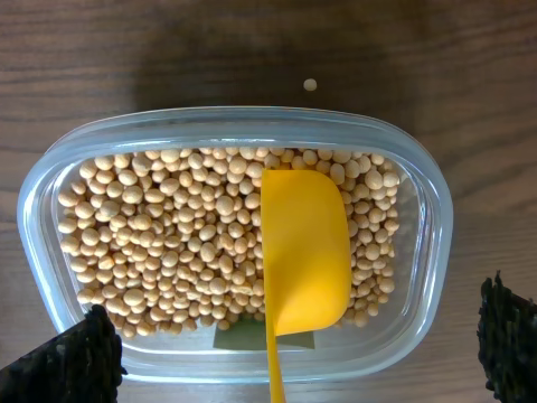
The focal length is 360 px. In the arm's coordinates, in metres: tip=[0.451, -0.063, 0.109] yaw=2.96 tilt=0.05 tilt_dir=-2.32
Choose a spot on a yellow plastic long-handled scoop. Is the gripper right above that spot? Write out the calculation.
Yellow plastic long-handled scoop: at (304, 227)
Spot straight below the gripper: (282, 256)
Error right in the image ~ 0.008 m
Error up in the image ~ 0.008 m
Image right, in the arm's axes = (cos(yaw), sin(yaw)) = (cos(2.96), sin(2.96)) = (-0.984, 0.181)
Image up, in the arm's axes = (-sin(yaw), cos(yaw)) = (-0.181, -0.984)
Move = error right * image right + error up * image up = 0.008 * (-0.984, 0.181) + 0.008 * (-0.181, -0.984) = (-0.009, -0.006) m
New position = tip + move = (0.451, -0.063) + (-0.009, -0.006) = (0.442, -0.069) m
Length of the move = sqrt((-0.009)**2 + (-0.006)**2) = 0.011 m
Lined up (within 0.02 m)? 0.011 < 0.02, so yes
